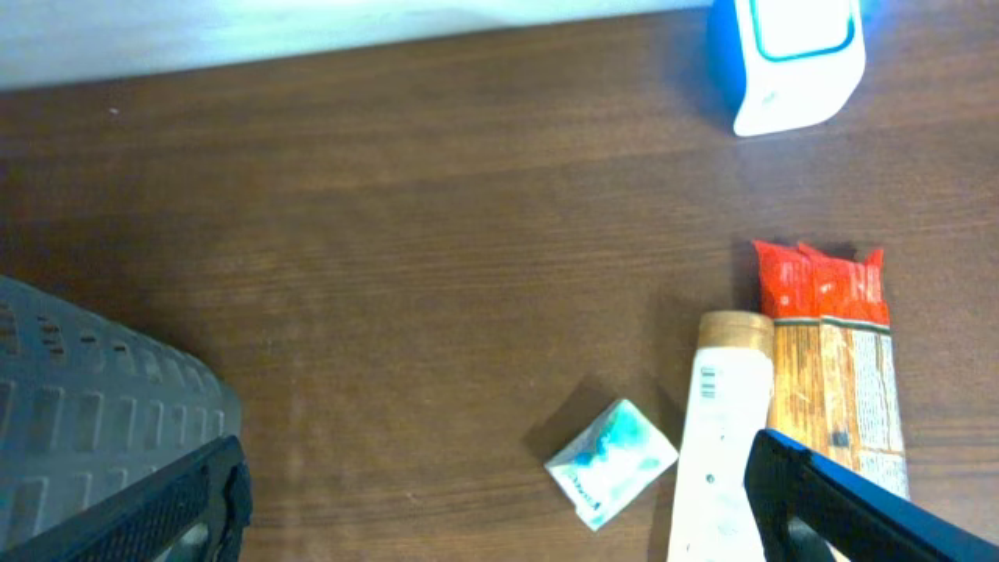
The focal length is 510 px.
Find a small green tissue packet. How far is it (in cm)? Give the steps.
Location: (618, 453)
Opposite edges: (570, 499), (652, 425)
Apparent span = sqrt((652 - 570)**2 + (499 - 425)**2) = 110 px
Physical span ~ 7.4 cm
Depth = focal length * physical span / apparent span = 510 * 7.4 / 110 = 34.3 cm
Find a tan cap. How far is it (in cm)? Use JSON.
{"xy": [734, 328], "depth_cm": 34.4}
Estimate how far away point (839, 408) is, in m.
0.330
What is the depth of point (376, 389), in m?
0.391
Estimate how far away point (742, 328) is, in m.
0.342
